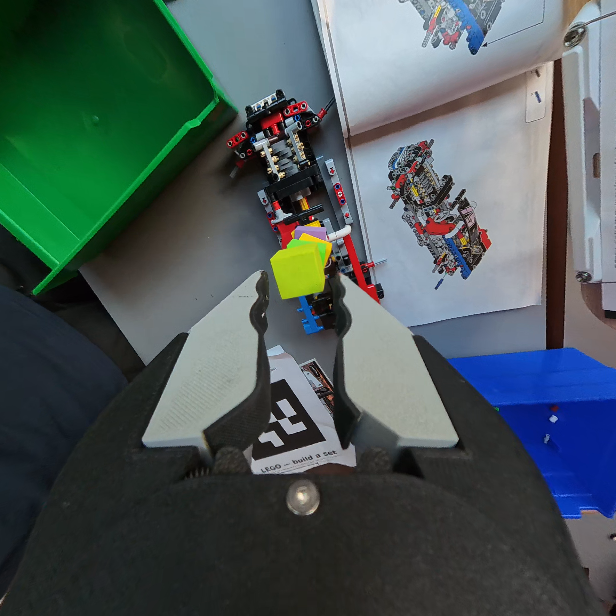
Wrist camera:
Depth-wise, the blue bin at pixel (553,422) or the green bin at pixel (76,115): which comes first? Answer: the green bin
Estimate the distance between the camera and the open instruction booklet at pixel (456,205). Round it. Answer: 31 cm
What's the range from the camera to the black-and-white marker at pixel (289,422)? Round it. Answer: 48 cm
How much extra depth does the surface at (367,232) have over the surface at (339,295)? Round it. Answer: 20 cm
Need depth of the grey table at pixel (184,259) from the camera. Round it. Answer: 37 cm
